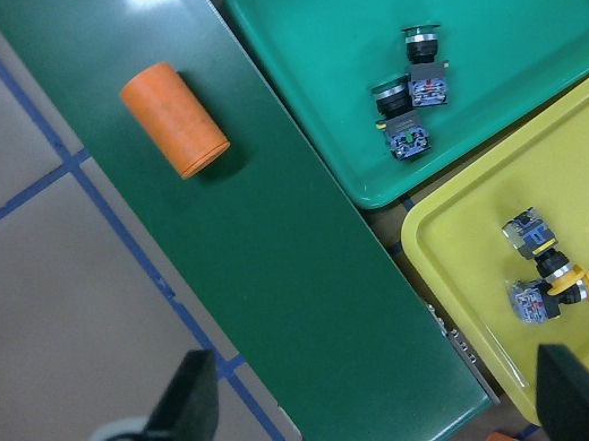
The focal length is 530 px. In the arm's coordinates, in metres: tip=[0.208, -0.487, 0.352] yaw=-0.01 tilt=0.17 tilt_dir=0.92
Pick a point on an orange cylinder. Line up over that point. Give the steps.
Orange cylinder: pixel (156, 95)
Where the gripper would land: (316, 246)
Offset right in the picture ≈ -0.119 m
Offset up in the picture ≈ 0.121 m
Picture right, in the arm's axes = (cos(yaw), sin(yaw)) = (cos(-0.01), sin(-0.01)) = (1.000, -0.010)
Picture up, in the arm's axes = (-sin(yaw), cos(yaw)) = (0.010, 1.000)
Move = offset right * picture right + offset up * picture up = -0.119 * (1.000, -0.010) + 0.121 * (0.010, 1.000) = (-0.118, 0.122) m
Target = tip + move = (0.208, -0.487) + (-0.118, 0.122) = (0.090, -0.365) m
Distance to move = sqrt((-0.118)^2 + 0.122^2) = 0.170 m
Lined up before moving (within 0.02 m)? 0.170 >= 0.02, so no
